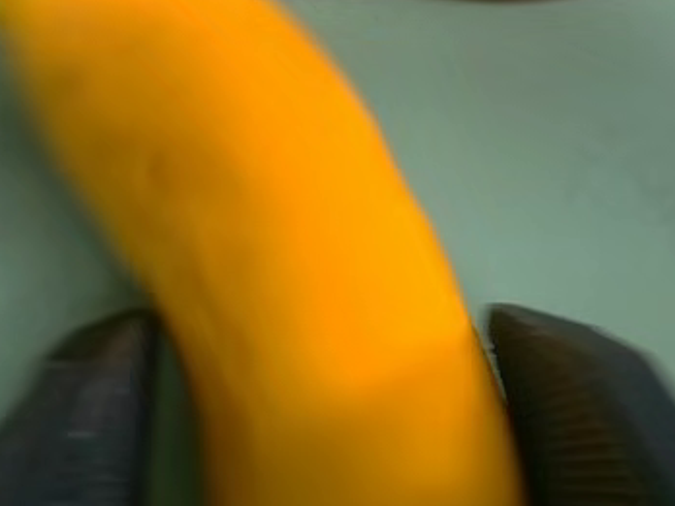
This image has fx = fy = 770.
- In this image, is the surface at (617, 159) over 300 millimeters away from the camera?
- No
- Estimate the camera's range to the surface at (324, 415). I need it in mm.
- About 82 millimeters
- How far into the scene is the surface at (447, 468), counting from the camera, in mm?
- About 82 millimeters
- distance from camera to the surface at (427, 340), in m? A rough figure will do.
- About 0.09 meters
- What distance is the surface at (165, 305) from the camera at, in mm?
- About 92 millimeters
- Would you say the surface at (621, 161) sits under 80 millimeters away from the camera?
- No
